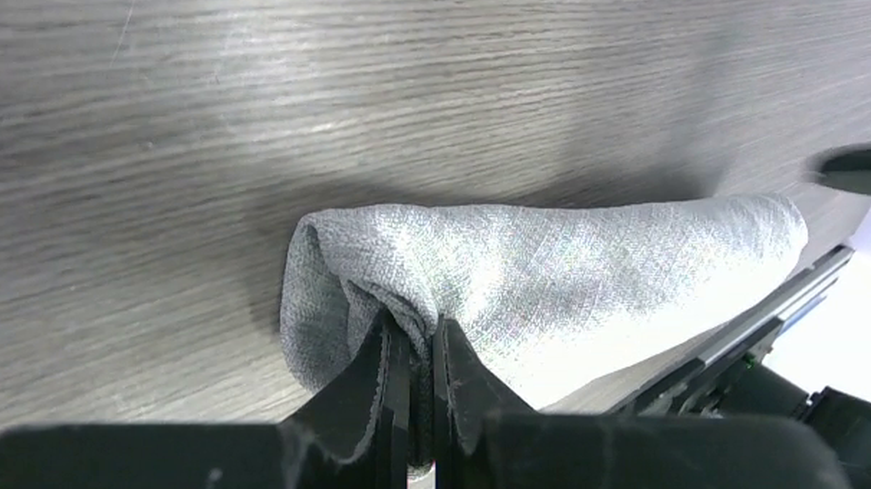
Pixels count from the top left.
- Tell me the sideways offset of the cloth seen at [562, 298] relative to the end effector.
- 44 mm to the right.
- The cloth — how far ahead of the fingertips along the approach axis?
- 18 mm.
